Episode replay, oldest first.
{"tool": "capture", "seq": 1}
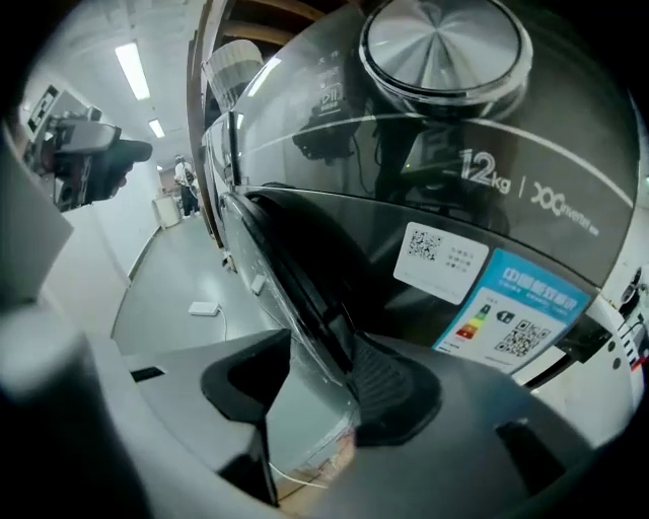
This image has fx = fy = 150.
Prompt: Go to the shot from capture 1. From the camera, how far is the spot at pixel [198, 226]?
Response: 2.34 metres

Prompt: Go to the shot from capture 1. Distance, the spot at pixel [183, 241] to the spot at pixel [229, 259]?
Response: 1.59 metres

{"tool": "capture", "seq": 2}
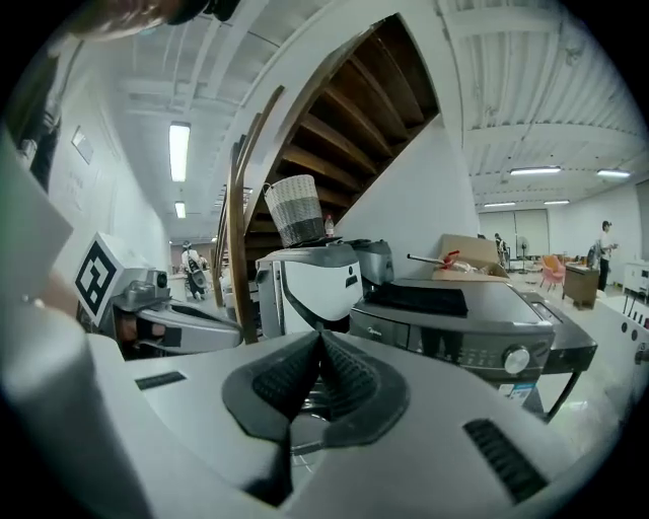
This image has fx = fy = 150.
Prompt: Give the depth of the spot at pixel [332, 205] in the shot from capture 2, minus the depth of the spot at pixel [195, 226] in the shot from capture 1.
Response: -0.50 metres

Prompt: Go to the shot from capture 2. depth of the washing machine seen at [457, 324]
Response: 0.29 metres

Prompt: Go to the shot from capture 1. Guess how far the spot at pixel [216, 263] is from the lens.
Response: 1.29 metres

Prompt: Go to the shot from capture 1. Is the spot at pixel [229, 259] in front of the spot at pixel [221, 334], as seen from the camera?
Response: no

